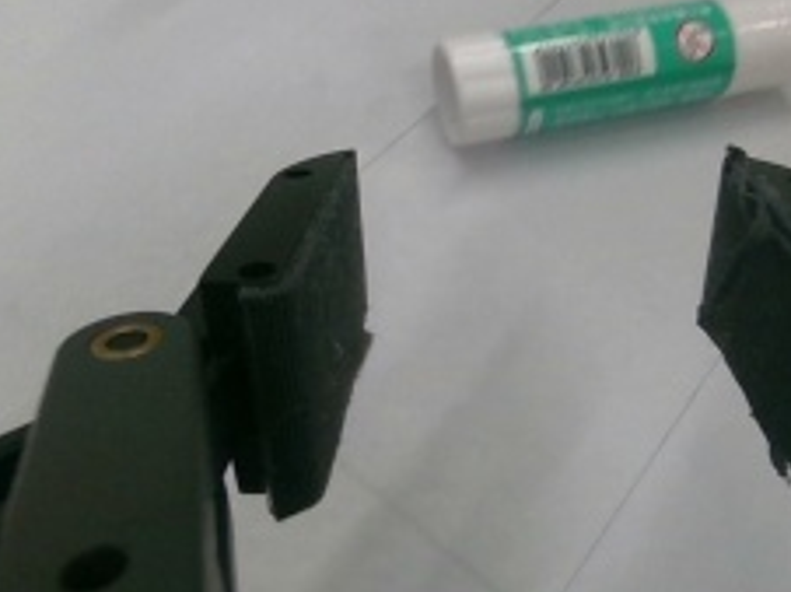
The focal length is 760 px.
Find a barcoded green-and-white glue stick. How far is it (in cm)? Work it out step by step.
Position in the image: (554, 75)
Opposite edges: (621, 16), (637, 110)
Span in pixels = sqrt((637 - 621)**2 + (110 - 16)**2) = 95 px
Real span ~ 2.2 cm
Distance from the camera = focal length * real span / span in pixels = 760 * 2.2 / 95 = 17.6 cm
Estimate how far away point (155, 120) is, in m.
0.18
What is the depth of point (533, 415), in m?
0.15
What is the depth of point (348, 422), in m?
0.15
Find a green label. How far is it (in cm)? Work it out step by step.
Position in the image: (607, 68)
Opposite edges: (615, 15), (633, 111)
Span in pixels = sqrt((633 - 615)**2 + (111 - 15)**2) = 98 px
Real span ~ 2.3 cm
Distance from the camera = focal length * real span / span in pixels = 760 * 2.3 / 98 = 17.8 cm
